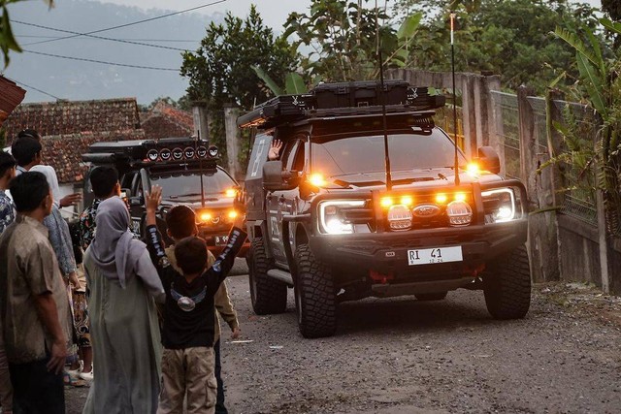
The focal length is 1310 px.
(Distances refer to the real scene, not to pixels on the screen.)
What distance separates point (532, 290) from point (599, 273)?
1.16m

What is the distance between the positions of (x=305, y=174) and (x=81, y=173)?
1717 inches

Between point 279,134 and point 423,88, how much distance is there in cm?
187

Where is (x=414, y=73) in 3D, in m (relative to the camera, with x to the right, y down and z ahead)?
(1.74, -2.23, 21.80)

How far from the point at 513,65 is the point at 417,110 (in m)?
24.3

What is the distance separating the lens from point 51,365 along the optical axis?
6715 millimetres

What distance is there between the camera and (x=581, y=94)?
49.4ft

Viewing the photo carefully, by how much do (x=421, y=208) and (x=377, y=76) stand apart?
14.1 meters

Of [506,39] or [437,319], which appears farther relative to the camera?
[506,39]

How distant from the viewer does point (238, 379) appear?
1048cm

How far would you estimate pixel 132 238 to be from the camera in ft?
25.0

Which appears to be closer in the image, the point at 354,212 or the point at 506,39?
the point at 354,212

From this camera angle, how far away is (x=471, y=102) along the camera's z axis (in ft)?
62.6

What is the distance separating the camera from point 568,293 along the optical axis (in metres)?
14.5

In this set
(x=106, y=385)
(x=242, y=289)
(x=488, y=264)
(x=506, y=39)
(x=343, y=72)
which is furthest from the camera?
(x=506, y=39)

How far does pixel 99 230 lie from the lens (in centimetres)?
760

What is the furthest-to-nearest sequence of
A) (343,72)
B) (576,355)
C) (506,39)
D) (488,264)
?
(506,39) → (343,72) → (488,264) → (576,355)

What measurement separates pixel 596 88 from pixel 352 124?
2.69 meters

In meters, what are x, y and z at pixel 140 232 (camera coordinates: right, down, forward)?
(-2.60, 0.38, 19.95)

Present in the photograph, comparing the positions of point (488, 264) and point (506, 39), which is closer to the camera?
point (488, 264)

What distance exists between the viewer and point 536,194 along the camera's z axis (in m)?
16.5

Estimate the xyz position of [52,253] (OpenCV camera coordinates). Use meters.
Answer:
(-1.34, 0.24, 6.81)

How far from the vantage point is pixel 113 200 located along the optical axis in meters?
7.64
